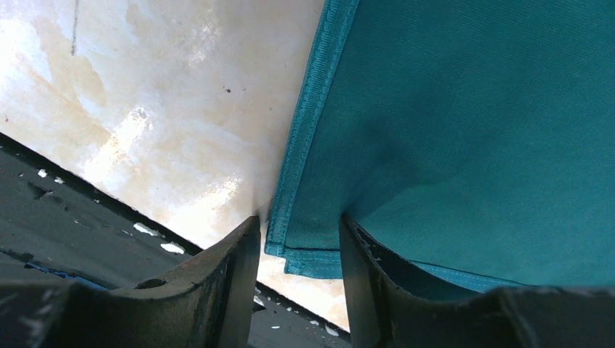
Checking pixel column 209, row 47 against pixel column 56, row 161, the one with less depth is pixel column 209, row 47.
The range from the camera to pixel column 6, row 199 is 0.137 m.
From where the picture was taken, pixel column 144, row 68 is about 0.104 m away.
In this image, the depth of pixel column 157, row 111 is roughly 0.114 m.
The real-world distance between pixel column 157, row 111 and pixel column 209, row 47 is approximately 0.032 m.
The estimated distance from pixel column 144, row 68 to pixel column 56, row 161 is 0.062 m.
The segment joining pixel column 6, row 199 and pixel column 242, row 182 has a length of 0.105 m.
